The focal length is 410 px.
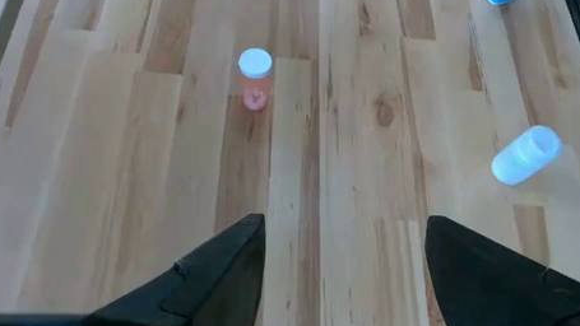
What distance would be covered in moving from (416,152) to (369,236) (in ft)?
0.319

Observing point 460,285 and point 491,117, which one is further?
point 491,117

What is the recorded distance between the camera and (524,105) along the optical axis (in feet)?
1.378

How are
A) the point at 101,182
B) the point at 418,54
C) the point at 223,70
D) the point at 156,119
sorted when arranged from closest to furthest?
the point at 101,182
the point at 156,119
the point at 223,70
the point at 418,54

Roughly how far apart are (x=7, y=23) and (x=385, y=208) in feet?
0.969

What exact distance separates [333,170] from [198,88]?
0.149 m

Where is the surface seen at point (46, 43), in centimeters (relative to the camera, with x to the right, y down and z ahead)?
(-23.0, -11.3, 40.3)

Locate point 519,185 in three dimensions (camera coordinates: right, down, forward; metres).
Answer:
(0.220, 0.021, 0.380)

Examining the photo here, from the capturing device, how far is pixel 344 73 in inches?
16.44

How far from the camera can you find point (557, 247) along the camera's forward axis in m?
0.358

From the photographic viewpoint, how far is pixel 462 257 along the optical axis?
0.083 m

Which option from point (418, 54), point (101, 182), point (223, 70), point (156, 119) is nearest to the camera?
point (101, 182)

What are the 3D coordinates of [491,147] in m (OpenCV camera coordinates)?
(0.199, -0.016, 0.395)

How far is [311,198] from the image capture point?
359mm

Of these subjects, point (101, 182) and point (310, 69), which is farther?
point (310, 69)

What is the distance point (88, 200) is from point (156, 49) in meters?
0.161

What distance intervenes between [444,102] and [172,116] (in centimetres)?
26.6

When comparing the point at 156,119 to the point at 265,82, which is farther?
the point at 156,119

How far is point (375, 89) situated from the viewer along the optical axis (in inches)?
16.23

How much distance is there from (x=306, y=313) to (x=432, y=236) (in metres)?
0.243

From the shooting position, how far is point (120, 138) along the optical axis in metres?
0.368

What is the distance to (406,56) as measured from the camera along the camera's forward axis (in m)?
0.433

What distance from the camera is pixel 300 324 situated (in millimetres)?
317
